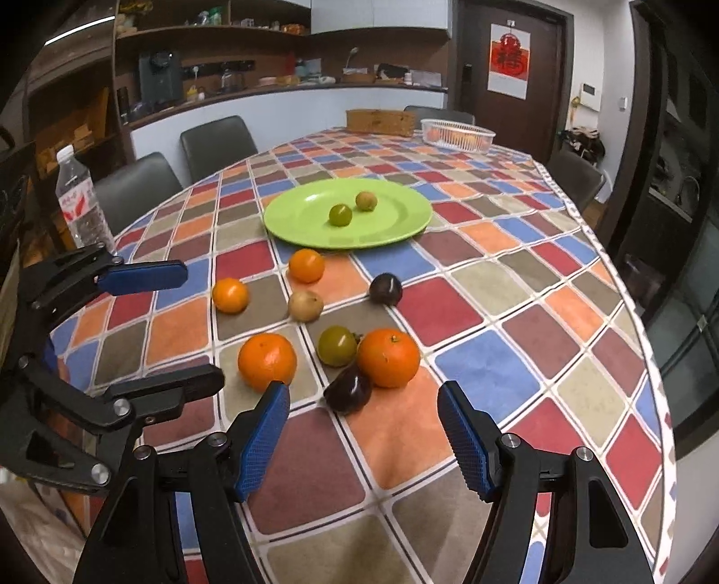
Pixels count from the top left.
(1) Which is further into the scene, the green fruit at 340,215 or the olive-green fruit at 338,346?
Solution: the green fruit
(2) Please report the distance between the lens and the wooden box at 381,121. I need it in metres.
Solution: 0.856 m
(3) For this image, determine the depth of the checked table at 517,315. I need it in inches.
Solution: 9.1 in
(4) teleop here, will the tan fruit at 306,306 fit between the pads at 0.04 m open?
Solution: yes
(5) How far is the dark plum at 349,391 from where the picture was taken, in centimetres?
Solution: 15.9 cm
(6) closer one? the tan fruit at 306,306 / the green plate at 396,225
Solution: the tan fruit
